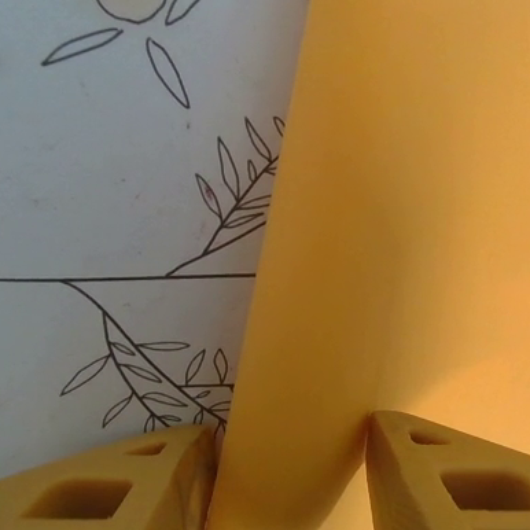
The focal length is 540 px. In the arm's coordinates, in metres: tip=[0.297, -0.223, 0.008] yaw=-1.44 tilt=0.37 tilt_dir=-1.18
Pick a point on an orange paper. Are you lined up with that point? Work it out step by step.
Orange paper: pixel (505, 91)
Going straight down, the gripper lands at: (283, 440)
Offset right in the image ≈ 0.039 m
Offset up in the image ≈ 0.056 m
Image right, in the arm's axes = (cos(yaw), sin(yaw)) = (cos(-1.44), sin(-1.44)) = (0.130, -0.991)
Image up, in the arm's axes = (-sin(yaw), cos(yaw)) = (0.991, 0.130)
Move = offset right * image right + offset up * image up = 0.039 * (0.130, -0.991) + 0.056 * (0.991, 0.130) = (0.061, -0.031) m
New position = tip + move = (0.297, -0.223) + (0.061, -0.031) = (0.358, -0.254) m
Length of the move = sqrt(0.061^2 + (-0.031)^2) = 0.068 m
Lined up (within 0.02 m)? 0.068 >= 0.02, so no
